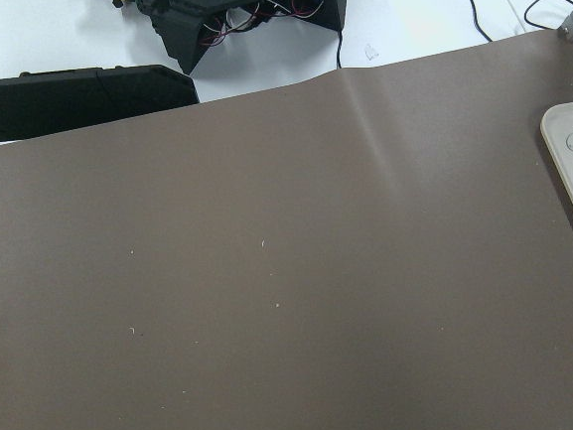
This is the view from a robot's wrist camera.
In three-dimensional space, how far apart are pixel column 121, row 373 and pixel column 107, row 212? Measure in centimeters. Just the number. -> 18.2
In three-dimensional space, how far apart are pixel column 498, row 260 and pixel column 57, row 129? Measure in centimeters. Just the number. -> 58.2
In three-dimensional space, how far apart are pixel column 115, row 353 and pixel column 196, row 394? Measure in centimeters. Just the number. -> 9.5
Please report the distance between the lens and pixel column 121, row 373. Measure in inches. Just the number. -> 18.7
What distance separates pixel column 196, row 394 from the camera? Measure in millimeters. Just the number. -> 467
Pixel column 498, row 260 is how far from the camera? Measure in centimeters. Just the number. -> 51.2
